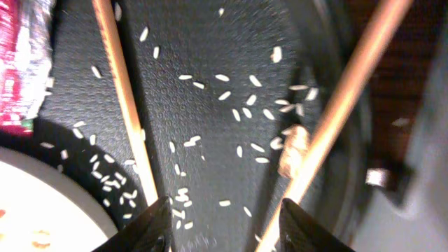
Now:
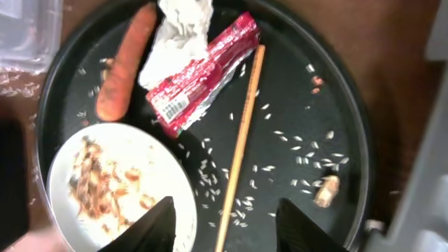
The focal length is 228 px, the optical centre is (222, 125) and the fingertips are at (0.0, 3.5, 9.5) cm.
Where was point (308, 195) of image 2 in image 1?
[266, 165]
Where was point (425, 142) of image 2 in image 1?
out of view
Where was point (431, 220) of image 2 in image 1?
out of view
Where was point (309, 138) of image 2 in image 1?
[241, 71]
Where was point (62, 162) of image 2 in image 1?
out of view
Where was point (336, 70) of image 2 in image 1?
out of view
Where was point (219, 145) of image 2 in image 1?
[101, 126]
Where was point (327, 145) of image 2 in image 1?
[274, 76]
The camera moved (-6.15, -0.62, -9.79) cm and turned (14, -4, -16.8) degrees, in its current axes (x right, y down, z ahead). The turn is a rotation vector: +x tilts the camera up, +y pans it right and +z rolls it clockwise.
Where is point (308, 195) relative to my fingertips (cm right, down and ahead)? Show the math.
In image 1: (266, 165)
Lens distortion: small
Without the rotation = (266, 165) rotated by (-14, 4, 16.8) degrees = (264, 242)
Parallax in y = 242 − 195 = 47 px
Pixels from centre = 242 − 125 = 117 px
Depth = (focal length × move down − pixels from centre × move ahead) ÷ parallax = (228 × (-0.62) − 117 × (-9.79)) ÷ 47 = (-141.36 − (-1145.43)) ÷ 47 = 1004.07 ÷ 47 = 21.4 cm
Right of the camera = (x − centre x) × depth ÷ focal length = (308 − 222) × 21.4 ÷ 228 = 8.1 cm
Down from the camera = (y − centre y) × depth ÷ focal length = (195 − 125) × 21.4 ÷ 228 = 6.6 cm
Offset = (right, down, depth) − fingertips = (8.1, 6.6, 21.4) − (0.0, 3.5, 9.5) = (8.1, 3.1, 11.9) cm
Between the fingers? no
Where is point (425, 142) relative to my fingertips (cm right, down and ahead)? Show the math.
In image 1: out of view, so can't triangulate
Estimated depth ≈ 16.7 cm
Right of the camera ≈ 15.2 cm
Down from the camera ≈ 1.3 cm
Offset = (right, down, depth) − fingertips = (15.2, 1.3, 16.7) − (0.0, 3.5, 9.5) = (15.2, -2.2, 7.2) cm
Between the fingers? no
